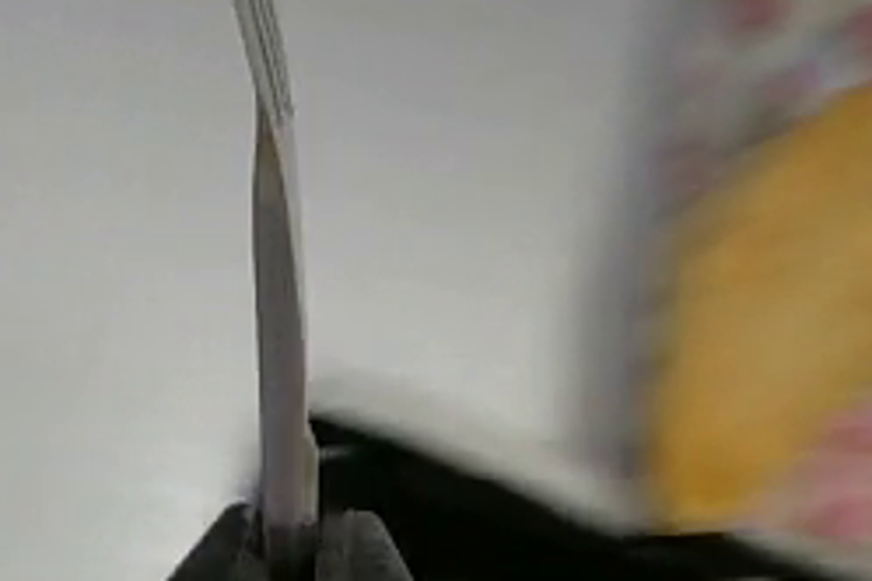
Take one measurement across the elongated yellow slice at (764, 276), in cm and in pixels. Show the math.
Physical span ≈ 7.8 cm
Edge pixels: (699, 203), (869, 394)
Apparent span = √((869 − 699)² + (394 − 203)²) = 256 px
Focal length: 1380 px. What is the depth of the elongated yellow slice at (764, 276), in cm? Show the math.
Depth = focal length × physical span / apparent span = 1380 × 7.8 / 256 = 42.0 cm
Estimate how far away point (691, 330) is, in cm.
39.9
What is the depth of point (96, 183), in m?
0.396
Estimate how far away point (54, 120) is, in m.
0.398
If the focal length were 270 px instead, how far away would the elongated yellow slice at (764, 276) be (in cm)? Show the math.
Depth = focal length × physical span / apparent span = 270 × 7.8 / 256 = 8.2 cm
